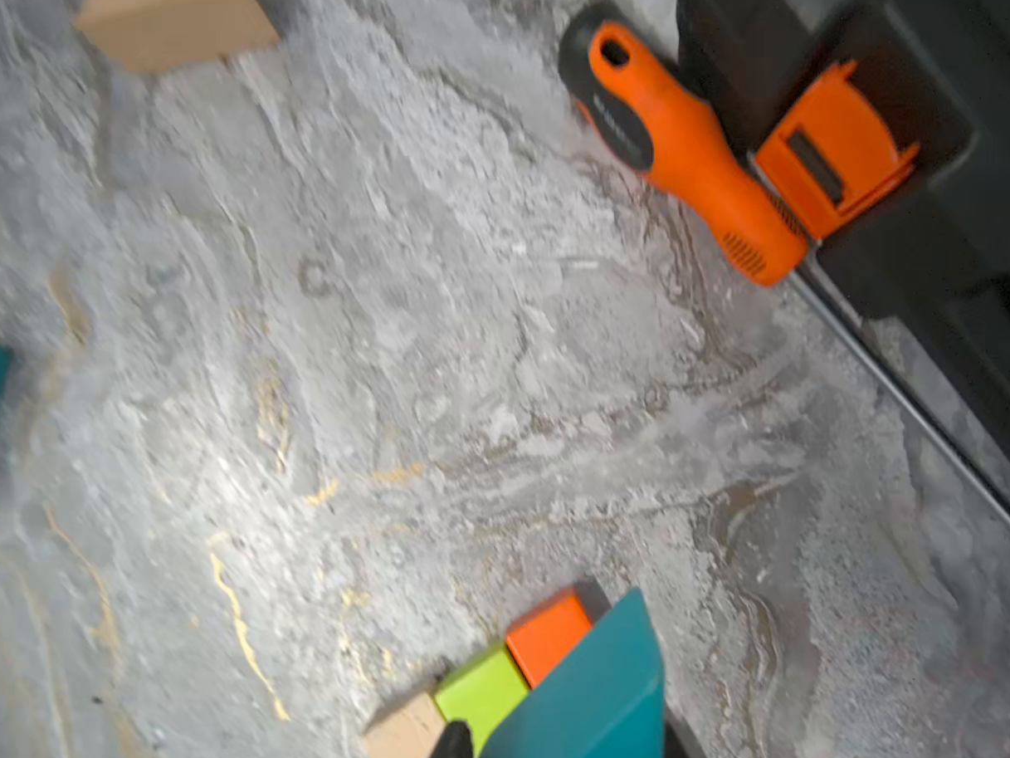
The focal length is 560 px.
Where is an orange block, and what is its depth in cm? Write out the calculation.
Position in the image: (556, 627)
Endpoints: (516, 663), (581, 604)
Span in pixels = √((581 − 516)² + (663 − 604)²) = 88 px
Actual span ≈ 3.0 cm
Distance = focal length × actual span ÷ span in pixels = 560 × 3.0 ÷ 88 = 19.1 cm
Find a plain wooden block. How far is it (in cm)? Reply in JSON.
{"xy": [168, 11], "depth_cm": 18.4}
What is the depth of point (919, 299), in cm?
17.2
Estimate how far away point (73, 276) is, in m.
0.205
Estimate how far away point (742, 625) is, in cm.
21.5
